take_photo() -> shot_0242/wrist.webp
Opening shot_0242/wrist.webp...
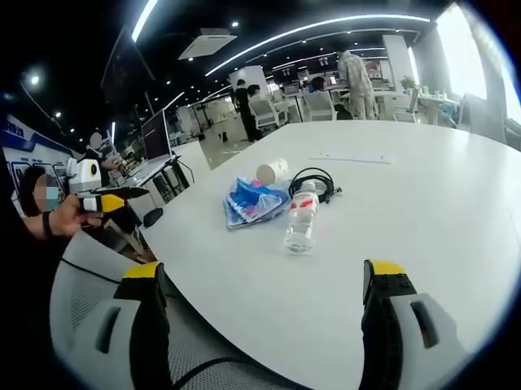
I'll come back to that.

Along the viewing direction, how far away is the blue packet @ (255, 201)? 39.2 cm
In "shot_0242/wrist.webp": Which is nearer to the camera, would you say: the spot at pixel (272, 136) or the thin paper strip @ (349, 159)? the thin paper strip @ (349, 159)
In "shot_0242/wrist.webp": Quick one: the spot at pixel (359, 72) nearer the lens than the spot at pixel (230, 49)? yep
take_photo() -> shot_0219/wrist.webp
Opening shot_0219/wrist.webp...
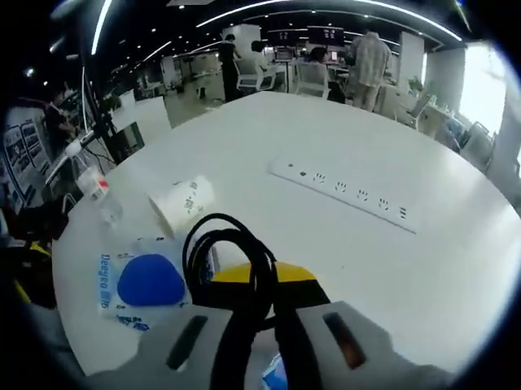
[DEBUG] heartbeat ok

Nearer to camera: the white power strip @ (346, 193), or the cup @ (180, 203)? the cup
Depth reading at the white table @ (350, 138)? 40.2 cm
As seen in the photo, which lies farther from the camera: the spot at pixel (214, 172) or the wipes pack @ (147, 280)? the spot at pixel (214, 172)
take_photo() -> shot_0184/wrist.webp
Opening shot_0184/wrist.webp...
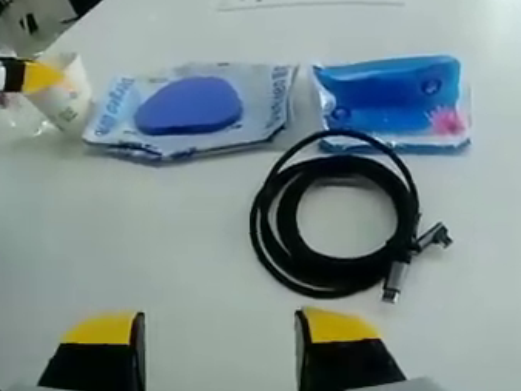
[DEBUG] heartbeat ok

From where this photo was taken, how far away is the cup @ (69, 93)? 28.0 cm
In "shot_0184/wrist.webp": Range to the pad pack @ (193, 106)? 29.3 cm
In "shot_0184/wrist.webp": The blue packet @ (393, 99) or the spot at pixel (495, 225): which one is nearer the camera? the spot at pixel (495, 225)
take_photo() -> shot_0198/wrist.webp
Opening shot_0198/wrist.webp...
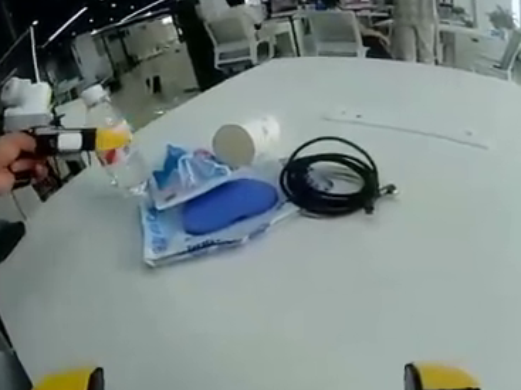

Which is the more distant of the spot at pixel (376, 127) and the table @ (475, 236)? the spot at pixel (376, 127)
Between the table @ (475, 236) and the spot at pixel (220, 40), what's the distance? 314.9 cm
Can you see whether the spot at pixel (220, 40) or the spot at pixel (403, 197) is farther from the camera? the spot at pixel (220, 40)
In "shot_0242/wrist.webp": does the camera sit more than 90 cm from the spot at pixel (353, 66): yep
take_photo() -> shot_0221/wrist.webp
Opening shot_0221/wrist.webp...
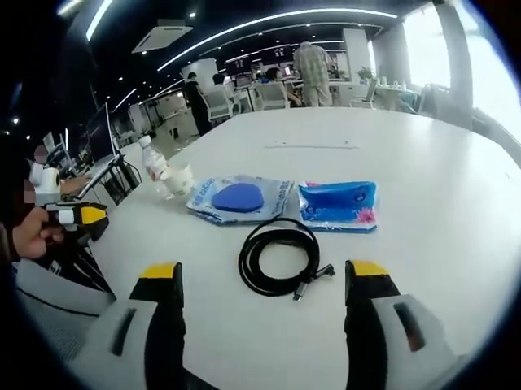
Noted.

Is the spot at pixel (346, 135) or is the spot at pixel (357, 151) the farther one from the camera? the spot at pixel (346, 135)
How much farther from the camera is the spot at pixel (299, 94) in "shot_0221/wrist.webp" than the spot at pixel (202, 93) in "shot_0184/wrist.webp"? 221.5 cm
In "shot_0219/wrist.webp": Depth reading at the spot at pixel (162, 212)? 18.0 cm
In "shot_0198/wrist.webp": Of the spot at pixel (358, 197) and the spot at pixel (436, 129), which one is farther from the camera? the spot at pixel (436, 129)
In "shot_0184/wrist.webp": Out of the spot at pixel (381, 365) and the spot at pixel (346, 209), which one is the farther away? the spot at pixel (346, 209)
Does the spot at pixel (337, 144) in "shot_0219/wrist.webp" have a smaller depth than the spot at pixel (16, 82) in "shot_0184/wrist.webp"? nope
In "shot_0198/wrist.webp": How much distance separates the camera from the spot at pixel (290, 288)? 23.8 cm
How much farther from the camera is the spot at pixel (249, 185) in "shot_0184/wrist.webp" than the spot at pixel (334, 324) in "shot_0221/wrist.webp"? 10.9 cm
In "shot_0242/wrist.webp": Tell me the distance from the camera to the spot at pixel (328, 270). 23.2 cm
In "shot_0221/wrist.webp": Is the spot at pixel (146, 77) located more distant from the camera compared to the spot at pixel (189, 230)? yep
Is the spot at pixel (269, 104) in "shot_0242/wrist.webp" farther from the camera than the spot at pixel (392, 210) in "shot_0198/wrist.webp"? yep
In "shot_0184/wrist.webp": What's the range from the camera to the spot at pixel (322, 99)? 24.2 cm
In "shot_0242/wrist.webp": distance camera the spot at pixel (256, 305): 21.6 cm
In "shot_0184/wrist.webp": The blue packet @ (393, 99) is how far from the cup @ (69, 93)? 30.8 cm
